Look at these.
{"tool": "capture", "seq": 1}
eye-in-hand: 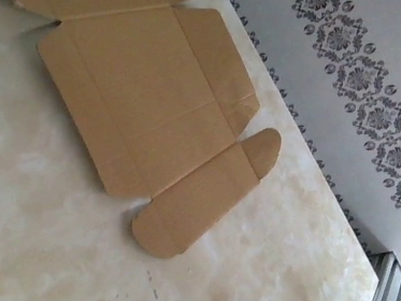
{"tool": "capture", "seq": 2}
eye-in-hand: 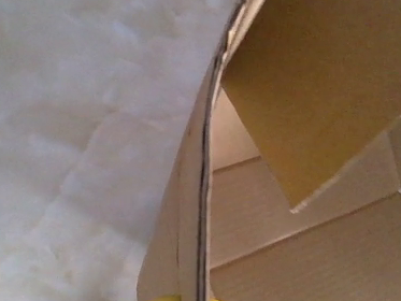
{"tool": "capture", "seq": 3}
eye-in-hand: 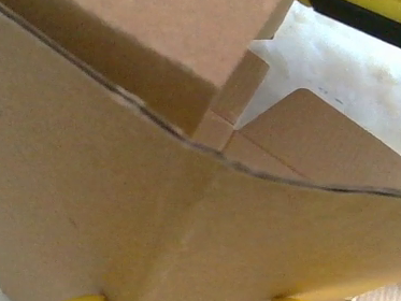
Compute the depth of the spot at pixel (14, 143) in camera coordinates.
70 mm
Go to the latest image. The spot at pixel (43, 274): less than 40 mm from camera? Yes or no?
no
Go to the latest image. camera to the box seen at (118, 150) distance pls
55 mm
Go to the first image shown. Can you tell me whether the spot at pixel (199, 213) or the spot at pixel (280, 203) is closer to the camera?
the spot at pixel (199, 213)
